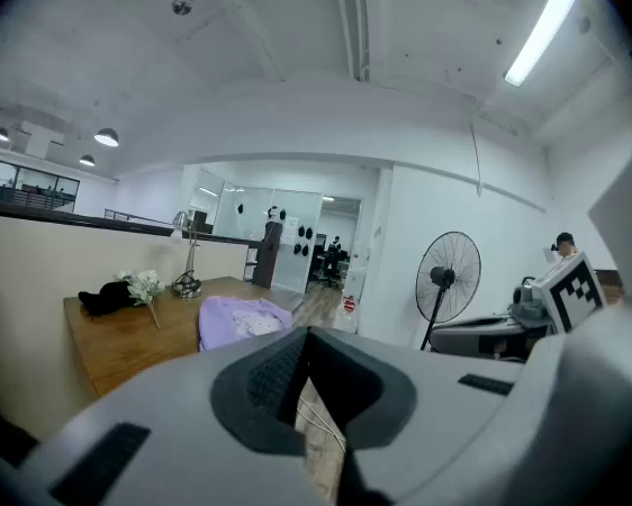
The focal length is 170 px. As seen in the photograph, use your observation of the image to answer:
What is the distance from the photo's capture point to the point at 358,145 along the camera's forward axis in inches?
65.76

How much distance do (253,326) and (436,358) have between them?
0.620 m

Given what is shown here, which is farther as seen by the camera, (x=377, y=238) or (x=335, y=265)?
(x=335, y=265)

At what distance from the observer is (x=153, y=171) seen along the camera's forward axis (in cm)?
262.5

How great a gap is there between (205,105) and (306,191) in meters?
2.829

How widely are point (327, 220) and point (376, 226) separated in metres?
2.182

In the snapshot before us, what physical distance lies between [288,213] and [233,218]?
5.221ft

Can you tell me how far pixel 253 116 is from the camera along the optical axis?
1967 millimetres

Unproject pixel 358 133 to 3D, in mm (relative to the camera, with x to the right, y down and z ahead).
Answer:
(502, -1363, 1671)

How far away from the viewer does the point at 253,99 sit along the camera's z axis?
1.980 meters

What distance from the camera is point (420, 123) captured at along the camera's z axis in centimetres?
152.7

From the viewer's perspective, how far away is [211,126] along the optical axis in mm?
2115

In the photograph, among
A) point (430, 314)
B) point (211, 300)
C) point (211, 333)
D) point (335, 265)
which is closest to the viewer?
point (211, 333)

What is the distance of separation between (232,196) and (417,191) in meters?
4.315

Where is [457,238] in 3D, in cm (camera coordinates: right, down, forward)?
(134.3, -11.9, 137.1)

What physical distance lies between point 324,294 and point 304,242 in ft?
4.559

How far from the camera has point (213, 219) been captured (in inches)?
147.87

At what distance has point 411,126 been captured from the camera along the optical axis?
1548 millimetres

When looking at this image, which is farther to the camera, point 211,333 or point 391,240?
point 391,240

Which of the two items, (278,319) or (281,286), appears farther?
(281,286)

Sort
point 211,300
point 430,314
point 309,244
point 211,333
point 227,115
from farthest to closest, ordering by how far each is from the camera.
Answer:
1. point 309,244
2. point 227,115
3. point 430,314
4. point 211,300
5. point 211,333

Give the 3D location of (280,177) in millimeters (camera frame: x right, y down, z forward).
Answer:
(-875, -1911, 3961)

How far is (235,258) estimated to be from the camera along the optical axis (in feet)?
4.016
